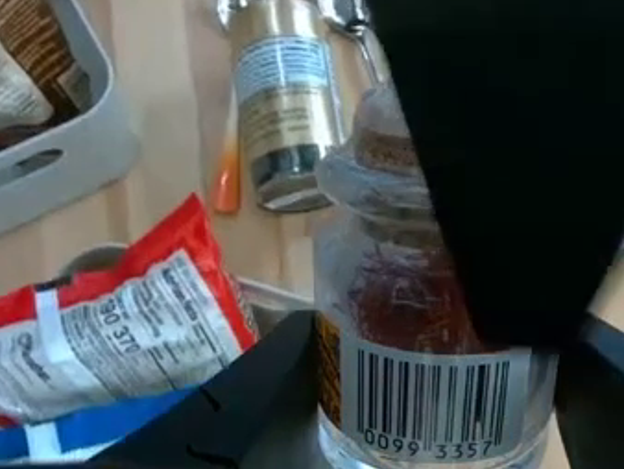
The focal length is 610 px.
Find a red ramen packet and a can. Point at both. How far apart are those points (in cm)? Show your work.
Red ramen packet: pixel (130, 333), depth ≈ 23.0 cm
Can: pixel (287, 87), depth ≈ 32.1 cm
Offset across the image ≈ 12.5 cm
Depth offset = 32.1 − 23.0 = 9.1 cm
Distance = √(offset across the image² + depth offset²) = √(12.5² + 9.1²) = 15.5 cm
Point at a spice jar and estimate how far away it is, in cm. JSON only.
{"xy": [434, 397], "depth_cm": 8.1}
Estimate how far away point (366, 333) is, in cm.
8.2
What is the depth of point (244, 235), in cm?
35.2
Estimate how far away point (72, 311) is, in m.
0.227
